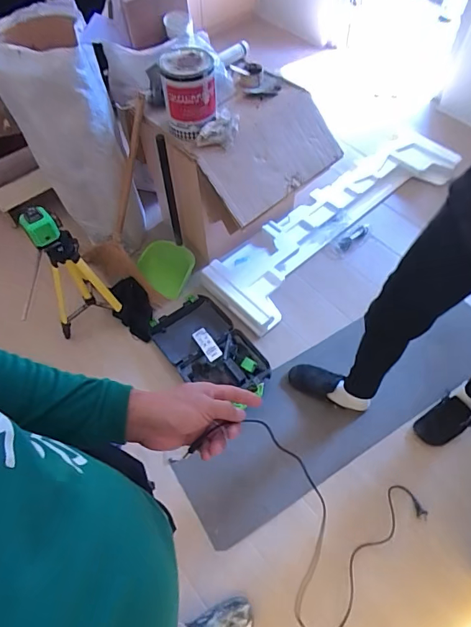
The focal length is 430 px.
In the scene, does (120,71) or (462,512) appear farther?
(120,71)

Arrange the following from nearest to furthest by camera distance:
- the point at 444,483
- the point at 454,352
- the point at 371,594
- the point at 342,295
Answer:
the point at 371,594
the point at 444,483
the point at 454,352
the point at 342,295

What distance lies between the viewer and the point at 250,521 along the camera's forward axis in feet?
4.299

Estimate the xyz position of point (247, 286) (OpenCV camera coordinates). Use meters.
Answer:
(0.047, -0.105, 1.648)

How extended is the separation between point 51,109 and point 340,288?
1258 mm

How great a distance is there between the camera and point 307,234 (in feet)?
5.896

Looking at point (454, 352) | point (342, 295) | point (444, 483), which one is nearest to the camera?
point (444, 483)

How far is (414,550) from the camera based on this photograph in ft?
4.096

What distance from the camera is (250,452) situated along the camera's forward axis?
4.521 ft

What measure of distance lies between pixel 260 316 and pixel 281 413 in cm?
35.8

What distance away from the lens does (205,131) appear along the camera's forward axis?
52.88 inches

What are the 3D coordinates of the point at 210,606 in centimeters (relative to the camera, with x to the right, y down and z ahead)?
(-6.6, 79.5, 115.3)

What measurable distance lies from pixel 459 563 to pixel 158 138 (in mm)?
1581

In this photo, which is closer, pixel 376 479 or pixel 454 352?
pixel 376 479

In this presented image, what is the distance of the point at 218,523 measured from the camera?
51.80 inches

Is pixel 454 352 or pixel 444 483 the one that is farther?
pixel 454 352

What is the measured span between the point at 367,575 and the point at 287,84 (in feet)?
5.235

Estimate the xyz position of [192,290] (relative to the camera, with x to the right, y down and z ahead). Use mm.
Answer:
(-180, -97, 1770)

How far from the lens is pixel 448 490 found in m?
1.340

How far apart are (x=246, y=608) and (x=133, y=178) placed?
168.1 centimetres

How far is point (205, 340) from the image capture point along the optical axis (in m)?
1.549

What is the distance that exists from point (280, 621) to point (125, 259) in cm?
135.4

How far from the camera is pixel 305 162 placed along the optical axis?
1471 mm
